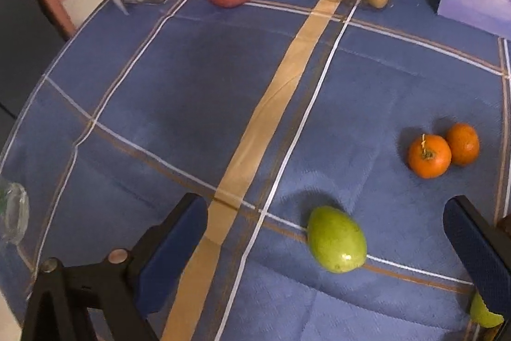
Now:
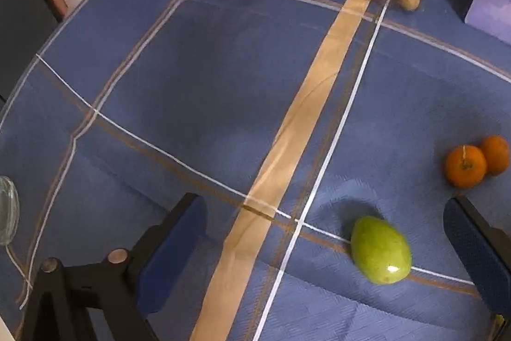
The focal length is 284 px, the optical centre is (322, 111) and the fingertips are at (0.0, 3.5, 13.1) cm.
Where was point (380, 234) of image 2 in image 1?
[330, 222]
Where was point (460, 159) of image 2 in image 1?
[419, 148]
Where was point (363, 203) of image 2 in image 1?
[324, 194]
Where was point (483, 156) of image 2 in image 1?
[447, 144]
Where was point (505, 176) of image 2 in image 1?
[478, 166]
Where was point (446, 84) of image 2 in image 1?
[412, 75]
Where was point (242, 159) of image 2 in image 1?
[214, 156]
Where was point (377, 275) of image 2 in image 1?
[329, 263]
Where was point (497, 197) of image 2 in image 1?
[471, 187]
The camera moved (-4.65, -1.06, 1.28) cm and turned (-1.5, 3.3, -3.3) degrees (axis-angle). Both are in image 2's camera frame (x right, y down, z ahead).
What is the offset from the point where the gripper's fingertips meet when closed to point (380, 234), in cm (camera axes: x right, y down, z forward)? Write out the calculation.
In image 1: (330, 222)
Lens distortion: large, but it has little effect on this depth
Corrected for the turn = (330, 222) rotated by (1.5, -3.3, 3.3) degrees = (308, 213)
Parallax in x = 308 - 380 = -72 px
Pixels from centre = 308 - 322 = -14 px
Depth = (focal length · move right - pixels from centre · move ahead) / parallax = (284 · (-4.65) - (-14) · 1.28) / (-72) = (-1320.6 - (-17.92)) / (-72) = -1302.68 / (-72) = 18.1 cm
Right of the camera ≈ 4.0 cm
Down from the camera ≈ 8.5 cm
Offset = (right, down, depth) - fingertips = (4.0, 8.5, 18.1) - (0.0, 3.5, 13.1) = (4.0, 5.0, 5.0) cm
Between the fingers? no
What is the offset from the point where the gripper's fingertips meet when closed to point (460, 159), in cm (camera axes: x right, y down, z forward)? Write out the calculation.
In image 1: (419, 148)
Lens distortion: too large to triangulate
Depth ≈ 20.4 cm
Right of the camera ≈ 10.9 cm
Down from the camera ≈ 3.8 cm
Offset = (right, down, depth) - fingertips = (10.9, 3.8, 20.4) - (0.0, 3.5, 13.1) = (10.9, 0.3, 7.3) cm
Between the fingers? no
